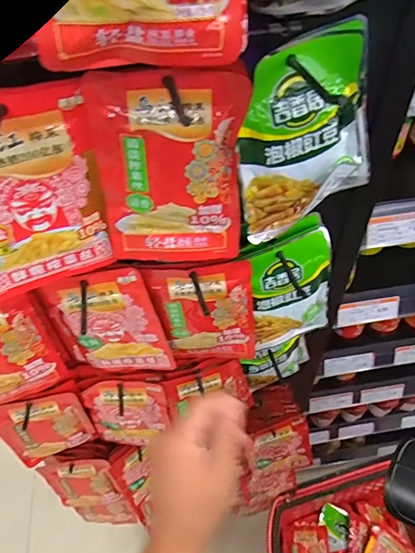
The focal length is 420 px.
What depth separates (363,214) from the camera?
0.47 metres

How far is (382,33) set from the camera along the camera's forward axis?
299 mm

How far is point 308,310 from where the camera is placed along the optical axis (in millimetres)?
493

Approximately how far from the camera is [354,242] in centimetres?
50.3

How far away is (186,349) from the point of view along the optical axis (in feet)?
1.68

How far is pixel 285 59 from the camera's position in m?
0.30

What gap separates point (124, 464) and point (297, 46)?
604 millimetres

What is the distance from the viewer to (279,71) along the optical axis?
0.30 metres

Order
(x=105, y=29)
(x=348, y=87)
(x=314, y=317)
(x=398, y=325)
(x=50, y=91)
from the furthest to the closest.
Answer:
(x=398, y=325) > (x=314, y=317) > (x=348, y=87) > (x=50, y=91) > (x=105, y=29)

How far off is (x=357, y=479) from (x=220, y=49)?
40.68 inches

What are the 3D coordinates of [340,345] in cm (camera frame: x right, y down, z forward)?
(23.7, 12.3, 74.7)

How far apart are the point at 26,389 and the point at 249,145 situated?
15.11 inches

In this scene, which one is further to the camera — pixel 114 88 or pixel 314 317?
pixel 314 317

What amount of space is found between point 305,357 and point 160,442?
36.5cm

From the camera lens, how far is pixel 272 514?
96.9cm

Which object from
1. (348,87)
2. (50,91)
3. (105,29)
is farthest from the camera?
(348,87)

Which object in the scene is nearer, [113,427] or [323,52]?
[323,52]

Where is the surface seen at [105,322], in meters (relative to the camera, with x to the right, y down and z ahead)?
(-0.109, 0.049, 0.446)

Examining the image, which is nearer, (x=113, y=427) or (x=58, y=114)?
(x=58, y=114)

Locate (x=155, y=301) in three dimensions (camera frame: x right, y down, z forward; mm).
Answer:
(-54, 26, 434)

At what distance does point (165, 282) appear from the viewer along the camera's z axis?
420 millimetres

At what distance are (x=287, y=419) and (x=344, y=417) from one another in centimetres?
46.2

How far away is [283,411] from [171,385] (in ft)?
0.78
